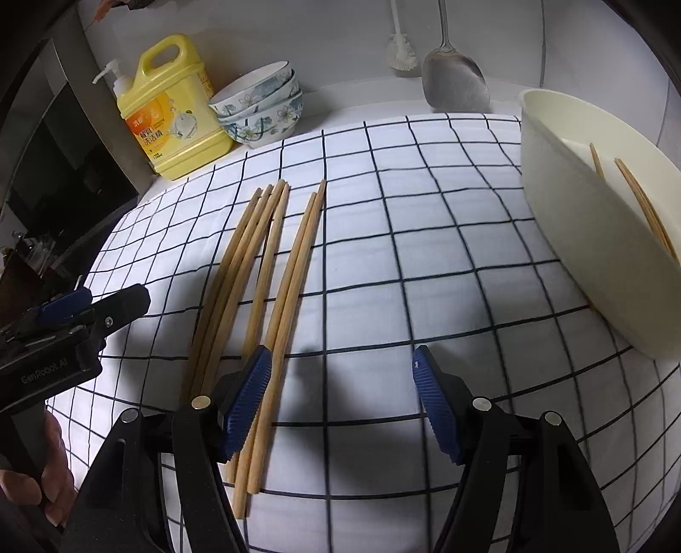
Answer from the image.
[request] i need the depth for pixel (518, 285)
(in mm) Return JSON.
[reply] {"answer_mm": 134}
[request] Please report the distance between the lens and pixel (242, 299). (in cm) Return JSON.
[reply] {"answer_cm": 16.8}
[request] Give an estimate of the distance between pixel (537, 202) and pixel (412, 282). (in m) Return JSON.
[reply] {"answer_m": 0.113}
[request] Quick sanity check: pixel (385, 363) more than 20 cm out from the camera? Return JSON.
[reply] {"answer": false}
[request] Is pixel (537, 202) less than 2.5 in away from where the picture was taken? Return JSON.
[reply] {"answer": false}
